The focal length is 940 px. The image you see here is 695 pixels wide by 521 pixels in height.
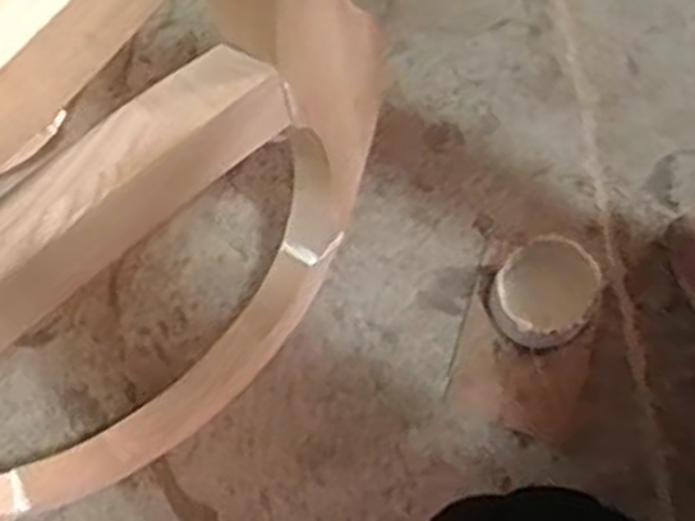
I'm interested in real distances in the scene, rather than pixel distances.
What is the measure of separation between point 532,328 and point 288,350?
0.678 ft

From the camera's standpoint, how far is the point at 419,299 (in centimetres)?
83.1

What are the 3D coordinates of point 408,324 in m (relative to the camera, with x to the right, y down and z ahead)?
(0.053, 0.057, 0.824)

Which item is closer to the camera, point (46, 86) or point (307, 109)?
point (46, 86)

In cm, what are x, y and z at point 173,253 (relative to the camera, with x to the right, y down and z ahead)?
(-15.6, -0.6, 84.0)

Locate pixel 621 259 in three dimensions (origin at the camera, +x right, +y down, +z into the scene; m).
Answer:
(0.245, -0.001, 0.841)

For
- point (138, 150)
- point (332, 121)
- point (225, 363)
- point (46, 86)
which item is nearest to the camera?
point (46, 86)

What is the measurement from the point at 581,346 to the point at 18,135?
636mm

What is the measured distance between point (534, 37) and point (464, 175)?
0.163 m

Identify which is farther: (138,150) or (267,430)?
(267,430)

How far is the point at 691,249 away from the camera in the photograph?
32.27 inches

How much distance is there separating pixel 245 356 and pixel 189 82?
0.383 meters

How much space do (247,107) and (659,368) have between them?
531 millimetres

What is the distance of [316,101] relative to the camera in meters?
0.502

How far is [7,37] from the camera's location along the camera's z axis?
0.774 feet

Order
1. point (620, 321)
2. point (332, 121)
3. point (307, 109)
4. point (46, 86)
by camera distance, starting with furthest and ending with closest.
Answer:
point (620, 321), point (332, 121), point (307, 109), point (46, 86)

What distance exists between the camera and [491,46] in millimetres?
919

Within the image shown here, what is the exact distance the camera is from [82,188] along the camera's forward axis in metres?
0.364

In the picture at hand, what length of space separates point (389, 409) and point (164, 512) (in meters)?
0.206

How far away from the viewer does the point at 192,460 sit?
790 millimetres

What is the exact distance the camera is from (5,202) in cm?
36.2

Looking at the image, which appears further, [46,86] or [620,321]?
[620,321]

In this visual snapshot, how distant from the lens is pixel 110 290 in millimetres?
835
